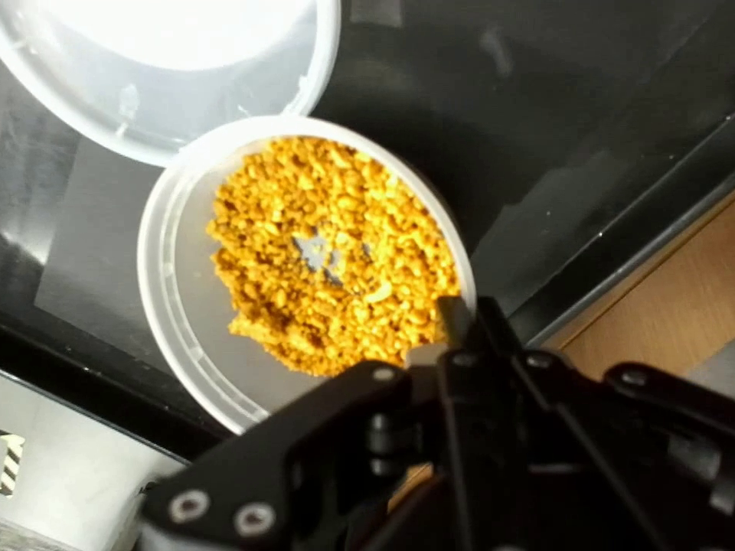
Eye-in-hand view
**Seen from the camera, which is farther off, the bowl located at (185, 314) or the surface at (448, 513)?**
I'd go with the bowl located at (185, 314).

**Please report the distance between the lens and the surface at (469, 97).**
Approximately 19.7 centimeters.

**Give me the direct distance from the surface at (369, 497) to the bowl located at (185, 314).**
Around 11.5 centimeters, point to point.

